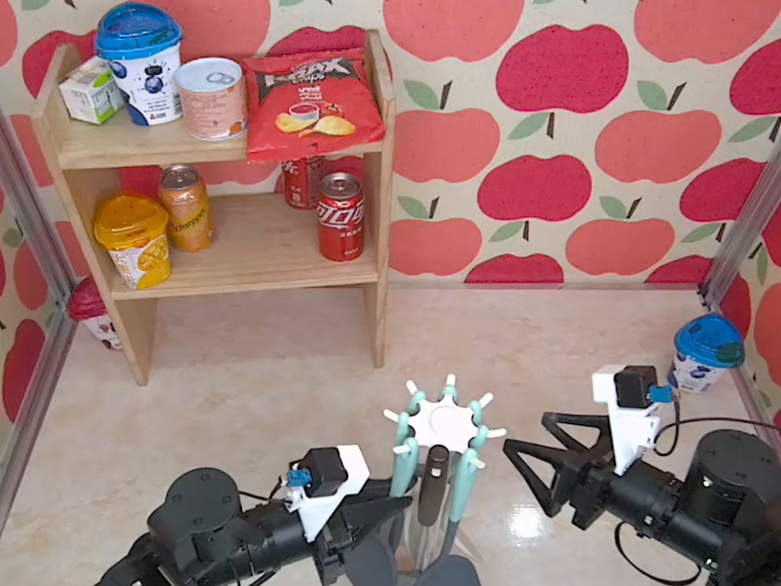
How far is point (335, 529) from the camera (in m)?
0.583
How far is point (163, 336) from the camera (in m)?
1.177
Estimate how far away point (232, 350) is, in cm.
115.1
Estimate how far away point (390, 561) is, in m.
0.736
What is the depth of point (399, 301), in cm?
122.9
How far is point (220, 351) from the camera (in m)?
1.151
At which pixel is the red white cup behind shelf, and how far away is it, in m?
(86, 305), 1.070 m
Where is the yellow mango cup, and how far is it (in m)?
(139, 253), 0.879 m
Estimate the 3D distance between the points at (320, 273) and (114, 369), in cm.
40.8
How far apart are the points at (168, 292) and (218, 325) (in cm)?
24.7
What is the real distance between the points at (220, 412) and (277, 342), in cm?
16.3
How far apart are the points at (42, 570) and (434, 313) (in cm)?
73.0
